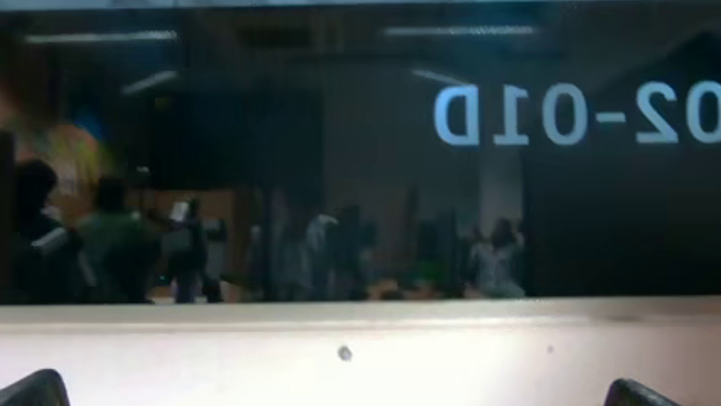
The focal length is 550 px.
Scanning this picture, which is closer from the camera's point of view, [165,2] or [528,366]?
[165,2]

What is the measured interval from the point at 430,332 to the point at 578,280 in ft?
0.668

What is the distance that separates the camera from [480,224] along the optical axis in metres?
0.709

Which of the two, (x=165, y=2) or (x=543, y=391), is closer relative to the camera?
(x=165, y=2)

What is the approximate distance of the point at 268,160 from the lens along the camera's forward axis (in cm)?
69.7

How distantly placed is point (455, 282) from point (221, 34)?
436 mm

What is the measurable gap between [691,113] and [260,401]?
678mm

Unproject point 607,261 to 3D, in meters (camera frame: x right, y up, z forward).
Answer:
(0.318, -0.076, 0.716)

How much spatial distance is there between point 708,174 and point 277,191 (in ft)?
1.818

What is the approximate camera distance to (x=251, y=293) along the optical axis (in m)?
0.701

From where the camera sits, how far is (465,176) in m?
0.707

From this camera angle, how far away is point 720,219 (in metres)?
0.718

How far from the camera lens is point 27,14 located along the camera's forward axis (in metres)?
0.681

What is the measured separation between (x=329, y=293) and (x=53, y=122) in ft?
1.373

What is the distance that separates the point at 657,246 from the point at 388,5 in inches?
18.29

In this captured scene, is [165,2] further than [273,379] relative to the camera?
No

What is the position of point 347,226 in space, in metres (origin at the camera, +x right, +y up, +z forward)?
(-0.017, -0.030, 0.703)

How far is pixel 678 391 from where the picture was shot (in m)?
0.743

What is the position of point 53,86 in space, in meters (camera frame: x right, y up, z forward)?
(-0.394, 0.149, 0.684)

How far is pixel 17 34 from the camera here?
681 millimetres

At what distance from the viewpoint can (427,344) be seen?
73.8 centimetres
